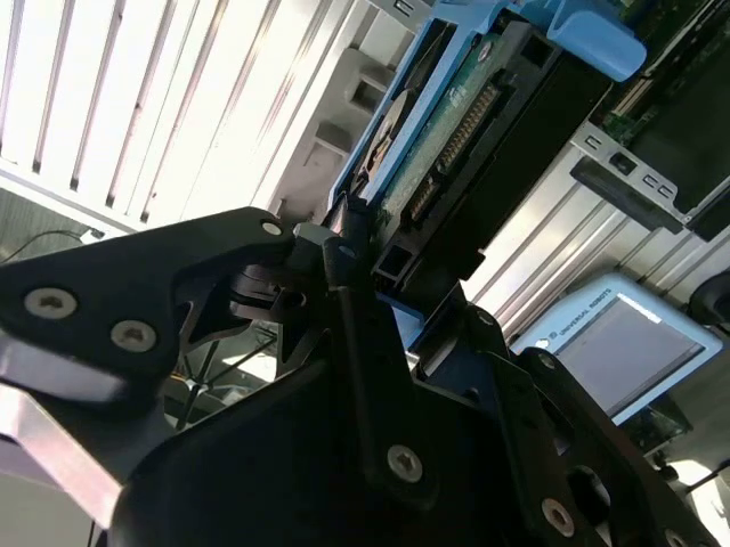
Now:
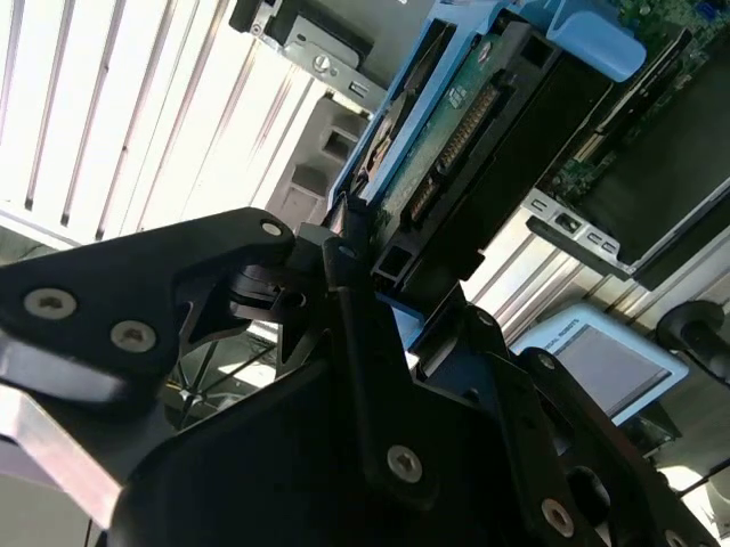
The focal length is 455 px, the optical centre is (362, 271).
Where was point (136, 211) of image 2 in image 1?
[147, 179]
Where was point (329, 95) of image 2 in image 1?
[354, 46]
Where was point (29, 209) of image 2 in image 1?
[36, 172]
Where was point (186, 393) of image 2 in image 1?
[192, 383]
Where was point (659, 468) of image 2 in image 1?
[669, 462]
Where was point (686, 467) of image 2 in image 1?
[695, 462]
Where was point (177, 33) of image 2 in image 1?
out of view
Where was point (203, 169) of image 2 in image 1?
[220, 128]
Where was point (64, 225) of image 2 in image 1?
[73, 189]
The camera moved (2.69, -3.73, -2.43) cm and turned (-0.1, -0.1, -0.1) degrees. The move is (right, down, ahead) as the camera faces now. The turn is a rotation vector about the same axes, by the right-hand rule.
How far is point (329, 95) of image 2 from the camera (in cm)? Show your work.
Match in image 1: (354, 46)
Lens distortion: small
Corrected for the turn = (354, 46) rotated by (0.1, 0.1, 0.1) degrees = (355, 45)
Parallax in y = 45 - 95 = -50 px
Pixels from centre = 45 - 271 = -226 px
Depth = (focal length · move down - pixels from centre · move ahead) / parallax = (455 · (-3.73) - (-226) · (-2.43)) / (-50) = (-1697.15 - 549.18) / (-50) = -2246.33 / (-50) = 44.9 cm
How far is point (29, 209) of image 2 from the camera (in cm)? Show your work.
Match in image 1: (36, 172)
Lens distortion: small
Corrected for the turn = (36, 172) rotated by (0.1, 0.1, 0.1) degrees = (37, 171)
Parallax in y = 171 - 209 = -38 px
Pixels from centre = 171 - 271 = -100 px
Depth = (focal length · move down - pixels from centre · move ahead) / parallax = (455 · (-3.73) - (-100) · (-2.43)) / (-38) = (-1697.15 - 243) / (-38) = -1940.15 / (-38) = 51.1 cm
